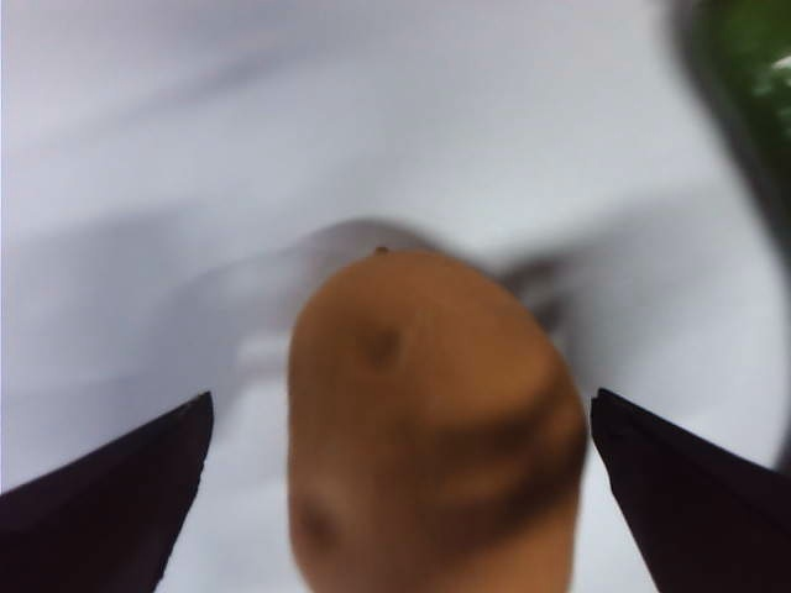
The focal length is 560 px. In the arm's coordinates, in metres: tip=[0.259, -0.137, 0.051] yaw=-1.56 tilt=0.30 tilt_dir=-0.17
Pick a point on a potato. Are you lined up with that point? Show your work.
Potato: at (433, 433)
Spot straight below the gripper: (404, 410)
Error right in the image ≈ 0.004 m
Error up in the image ≈ 0.003 m
Image right, in the arm's axes = (cos(yaw), sin(yaw)) = (cos(-1.56), sin(-1.56)) = (0.011, -1.000)
Image up, in the arm's axes = (-sin(yaw), cos(yaw)) = (1.000, 0.011)
Move = error right · image right + error up · image up = 0.004 · (0.011, -1.000) + 0.003 · (1.000, 0.011) = (0.003, -0.004) m
New position = tip + move = (0.259, -0.137) + (0.003, -0.004) = (0.262, -0.141) m
Distance to move = √(0.003² + (-0.004)²) = 0.005 m
Lined up (within 0.02 m)? 0.005 < 0.02, so yes
